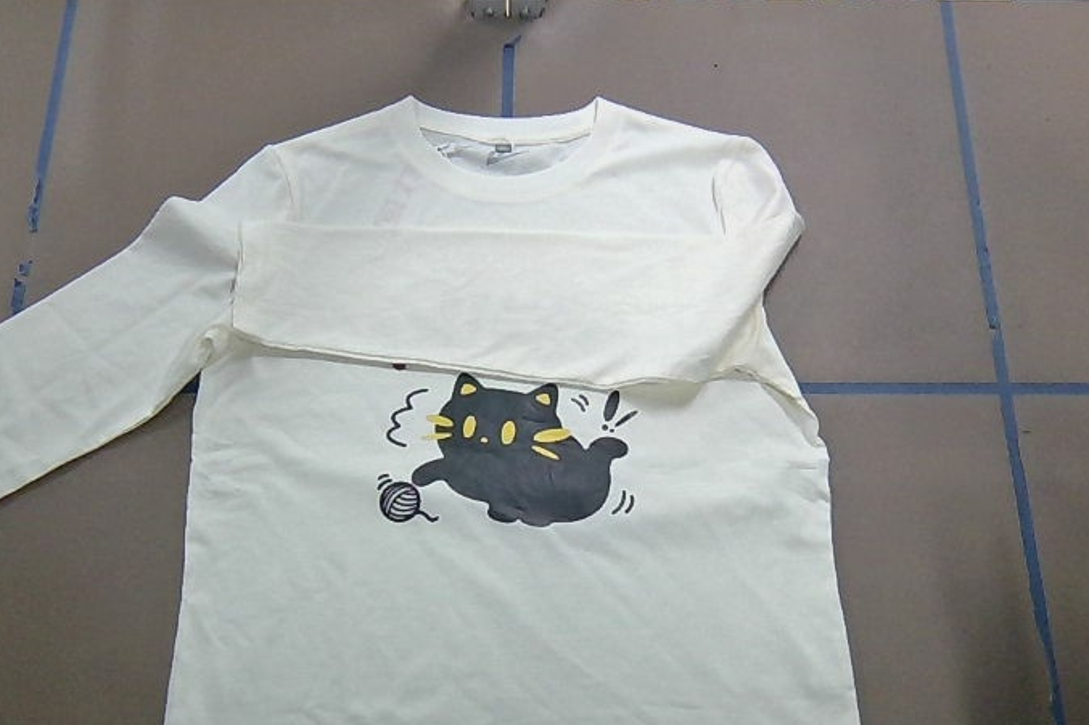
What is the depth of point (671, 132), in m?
0.980
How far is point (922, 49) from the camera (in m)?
1.025
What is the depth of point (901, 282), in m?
0.938
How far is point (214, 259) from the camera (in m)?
0.925
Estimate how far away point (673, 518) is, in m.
0.854
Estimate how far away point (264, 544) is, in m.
0.851
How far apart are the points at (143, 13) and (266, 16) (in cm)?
11.1
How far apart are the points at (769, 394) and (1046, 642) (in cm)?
27.6
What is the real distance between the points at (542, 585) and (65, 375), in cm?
41.8
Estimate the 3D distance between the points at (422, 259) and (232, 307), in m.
0.160
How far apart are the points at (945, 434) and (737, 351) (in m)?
0.176
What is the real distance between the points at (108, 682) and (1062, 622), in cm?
69.8
